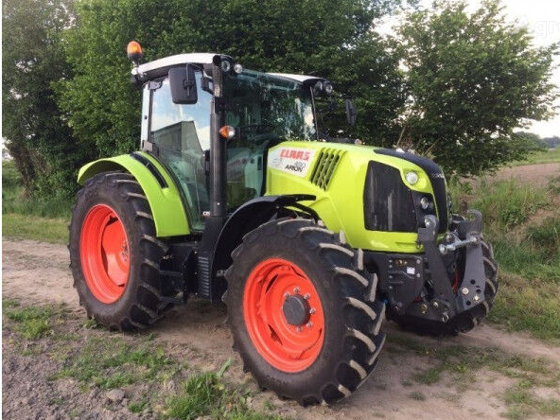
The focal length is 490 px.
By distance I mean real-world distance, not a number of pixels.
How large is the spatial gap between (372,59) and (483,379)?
25.4 ft

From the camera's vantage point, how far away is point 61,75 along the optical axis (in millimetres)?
14922

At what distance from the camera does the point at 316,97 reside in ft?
15.2

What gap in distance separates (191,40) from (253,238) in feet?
22.2

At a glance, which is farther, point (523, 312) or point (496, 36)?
point (496, 36)

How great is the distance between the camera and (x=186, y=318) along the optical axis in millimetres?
4653

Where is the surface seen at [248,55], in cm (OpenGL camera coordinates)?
(-59, 290, -919)

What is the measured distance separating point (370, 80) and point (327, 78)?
1079 mm

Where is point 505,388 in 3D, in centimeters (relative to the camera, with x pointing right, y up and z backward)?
(153, -121, -329)

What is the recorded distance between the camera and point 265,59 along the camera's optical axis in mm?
9236

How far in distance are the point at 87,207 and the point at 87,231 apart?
0.89 ft

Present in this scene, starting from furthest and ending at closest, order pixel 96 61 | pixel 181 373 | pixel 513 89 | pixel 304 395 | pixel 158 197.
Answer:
pixel 96 61
pixel 513 89
pixel 158 197
pixel 181 373
pixel 304 395

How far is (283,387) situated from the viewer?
3031 millimetres

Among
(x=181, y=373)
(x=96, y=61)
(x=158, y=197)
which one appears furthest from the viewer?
(x=96, y=61)

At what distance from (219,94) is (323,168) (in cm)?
98

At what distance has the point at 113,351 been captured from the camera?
3859 mm

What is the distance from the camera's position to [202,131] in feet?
13.4

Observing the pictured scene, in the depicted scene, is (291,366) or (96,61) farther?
(96,61)

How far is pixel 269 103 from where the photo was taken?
4163mm

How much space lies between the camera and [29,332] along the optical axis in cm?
411

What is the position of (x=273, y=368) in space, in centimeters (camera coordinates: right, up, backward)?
(-4, -102, -314)

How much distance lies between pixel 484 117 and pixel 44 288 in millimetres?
8015

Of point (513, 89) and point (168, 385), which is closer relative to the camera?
point (168, 385)
